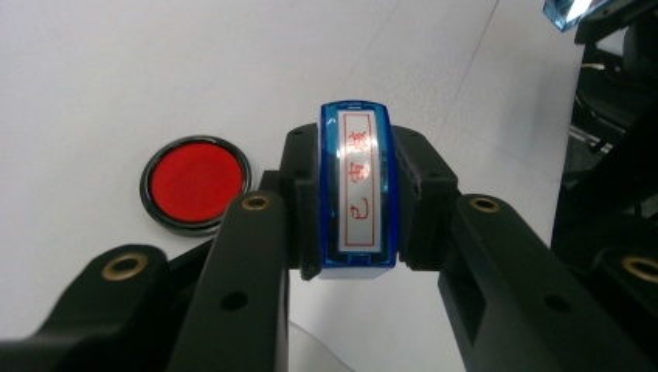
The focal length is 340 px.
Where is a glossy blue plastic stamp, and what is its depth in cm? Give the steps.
Pixel: (357, 148)
Opposite edges: (358, 101), (358, 276)
Size in the image = 276 − 101 = 175 px
True size ≈ 5.4 cm
Depth = focal length × true size ÷ size in the image = 340 × 5.4 ÷ 175 = 10.5 cm
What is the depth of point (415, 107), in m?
0.286
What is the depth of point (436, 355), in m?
0.196
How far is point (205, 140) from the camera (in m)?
0.222
